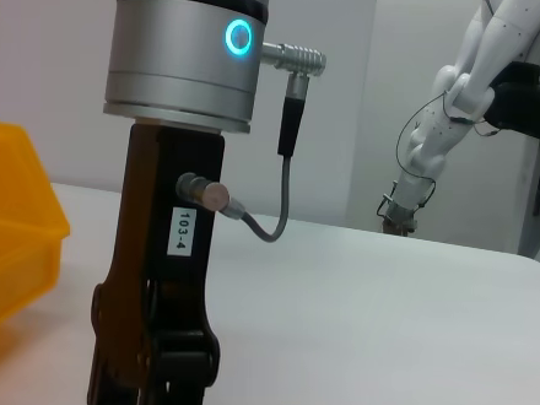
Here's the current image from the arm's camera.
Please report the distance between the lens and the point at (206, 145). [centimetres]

That's 26.8 centimetres.

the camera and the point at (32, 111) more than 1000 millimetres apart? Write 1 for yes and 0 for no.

0

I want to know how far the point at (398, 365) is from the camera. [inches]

I'd say 18.8 inches.

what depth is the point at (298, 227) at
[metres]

0.756 metres or so.

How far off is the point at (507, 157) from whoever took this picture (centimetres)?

The camera is 254.7 centimetres from the point at (507, 157).

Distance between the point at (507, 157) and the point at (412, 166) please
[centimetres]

Approximately 76.8 centimetres.

